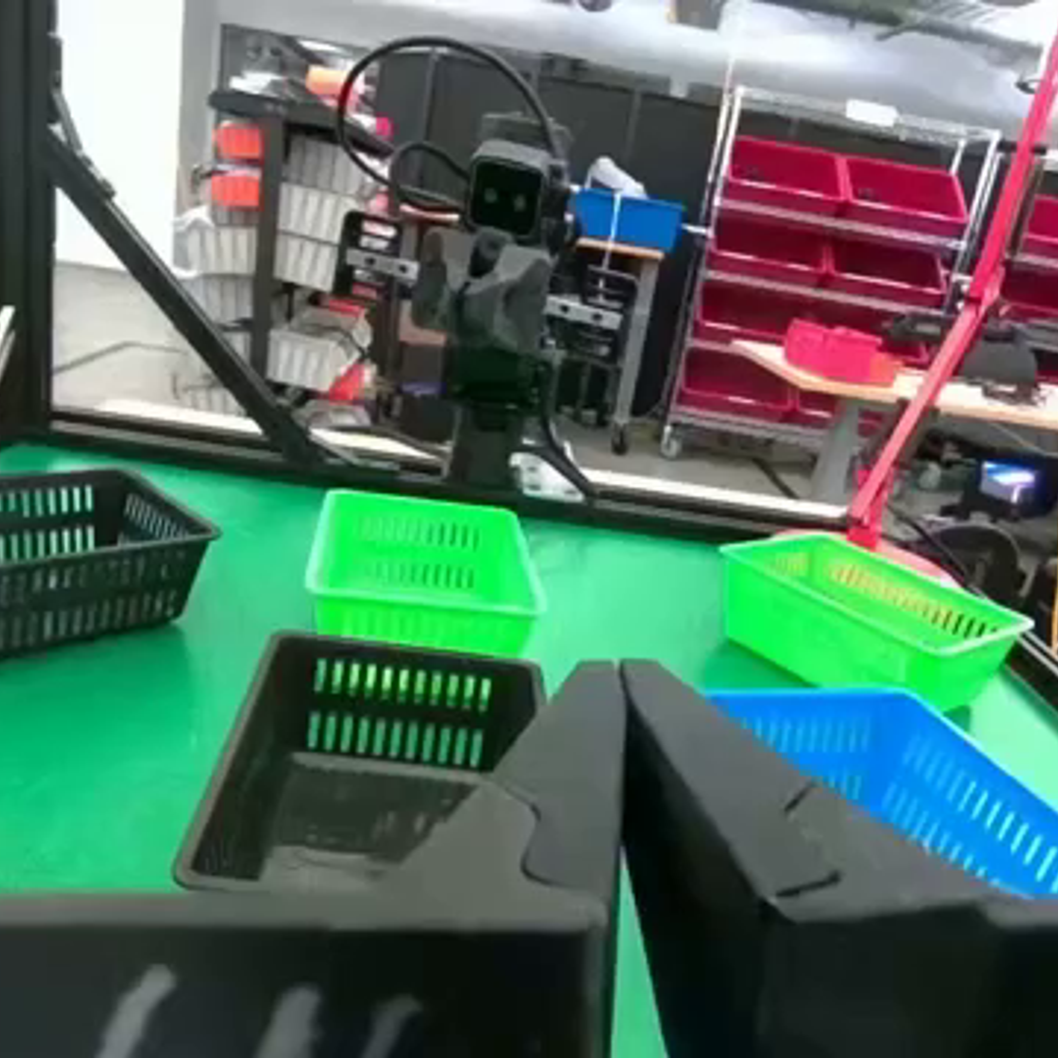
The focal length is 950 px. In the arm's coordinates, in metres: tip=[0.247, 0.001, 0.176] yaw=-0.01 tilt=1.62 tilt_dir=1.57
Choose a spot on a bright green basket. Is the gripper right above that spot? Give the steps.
Bright green basket: pixel (395, 598)
Going straight down, the gripper lands: below the image
Offset right in the image ≈ -0.052 m
Offset up in the image ≈ 0.306 m
Image right, in the arm's axes = (cos(yaw), sin(yaw)) = (cos(-0.01), sin(-0.01)) = (1.000, -0.010)
Image up, in the arm's axes = (-sin(yaw), cos(yaw)) = (0.010, 1.000)
Move = offset right * image right + offset up * image up = -0.052 * (1.000, -0.010) + 0.306 * (0.010, 1.000) = (-0.049, 0.307) m
Goal = tip + move = (0.247, 0.001) + (-0.049, 0.307) = (0.198, 0.308) m
Distance to move = sqrt((-0.049)^2 + 0.307^2) = 0.311 m
Lined up (within 0.02 m)? 0.311 >= 0.02, so no
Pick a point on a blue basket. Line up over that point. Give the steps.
Blue basket: pixel (865, 739)
Going straight down, the gripper lands: below the image
Offset right in the image ≈ 0.170 m
Offset up in the image ≈ 0.288 m
Image right, in the arm's axes = (cos(yaw), sin(yaw)) = (cos(-0.01), sin(-0.01)) = (1.000, -0.010)
Image up, in the arm's axes = (-sin(yaw), cos(yaw)) = (0.010, 1.000)
Move = offset right * image right + offset up * image up = 0.170 * (1.000, -0.010) + 0.288 * (0.010, 1.000) = (0.173, 0.286) m
Goal = tip + move = (0.247, 0.001) + (0.173, 0.286) = (0.420, 0.287) m
Distance to move = sqrt(0.173^2 + 0.286^2) = 0.334 m
Lined up before the move (within 0.02 m)? 0.334 >= 0.02, so no
